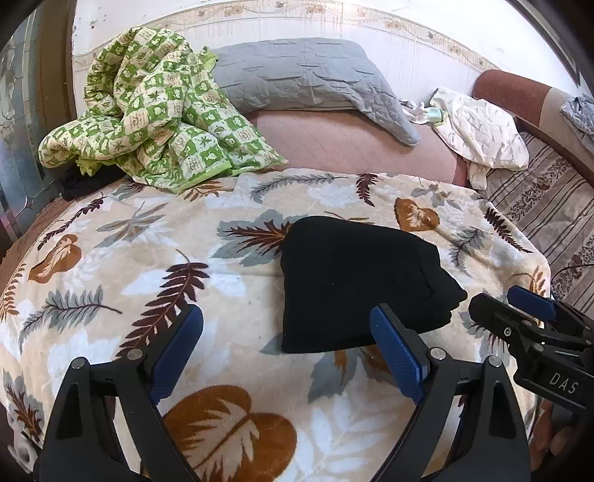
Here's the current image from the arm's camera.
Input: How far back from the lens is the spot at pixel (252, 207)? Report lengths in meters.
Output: 0.405 meters
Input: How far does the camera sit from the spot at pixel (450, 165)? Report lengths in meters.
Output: 0.554 meters
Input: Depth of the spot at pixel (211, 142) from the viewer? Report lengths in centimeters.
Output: 43.3 centimeters
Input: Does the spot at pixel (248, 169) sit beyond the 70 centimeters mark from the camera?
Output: No
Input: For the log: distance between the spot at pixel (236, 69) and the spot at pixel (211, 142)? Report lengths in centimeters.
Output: 23.8 centimeters
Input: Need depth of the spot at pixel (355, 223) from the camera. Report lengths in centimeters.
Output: 27.3 centimeters
